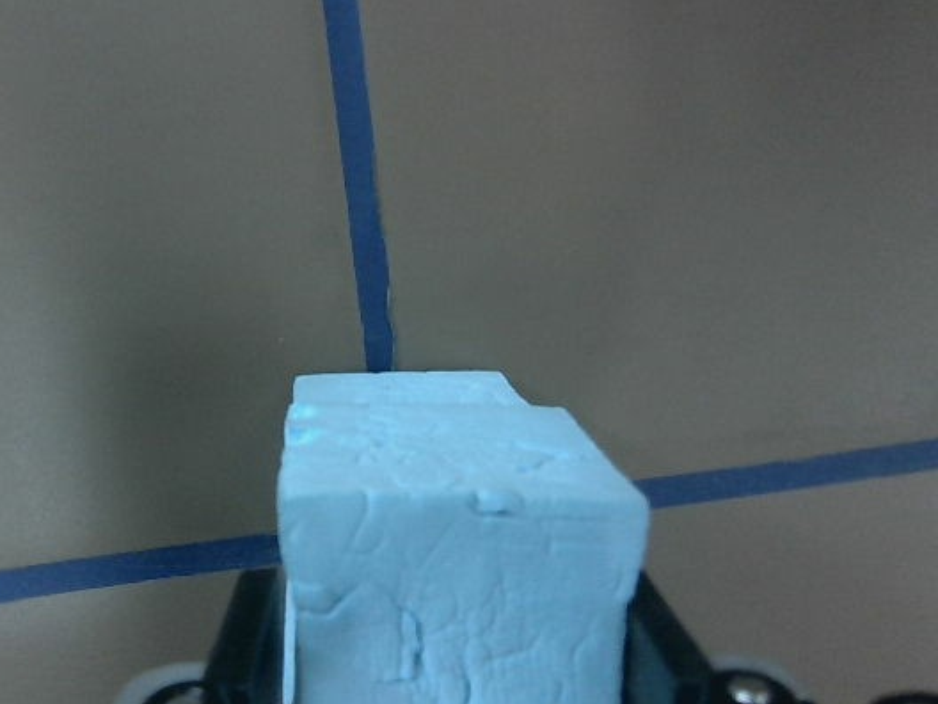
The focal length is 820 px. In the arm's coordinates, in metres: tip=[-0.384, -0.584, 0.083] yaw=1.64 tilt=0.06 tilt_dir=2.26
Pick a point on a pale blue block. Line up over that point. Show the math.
Pale blue block: at (459, 596)
Spot straight below the gripper: (438, 608)
Error right in the image ≈ 0.003 m
Error up in the image ≈ 0.010 m
Image right, in the arm's axes = (cos(yaw), sin(yaw)) = (cos(1.64), sin(1.64)) = (-0.069, 0.998)
Image up, in the arm's axes = (-sin(yaw), cos(yaw)) = (-0.998, -0.069)
Move = error right · image right + error up · image up = 0.003 · (-0.069, 0.998) + 0.010 · (-0.998, -0.069) = (-0.010, 0.002) m
Target = tip + move = (-0.384, -0.584) + (-0.010, 0.002) = (-0.394, -0.582) m
Distance to move = √((-0.010)² + 0.002²) = 0.010 m
Lined up before the move (within 0.02 m)? 0.010 < 0.02, so yes
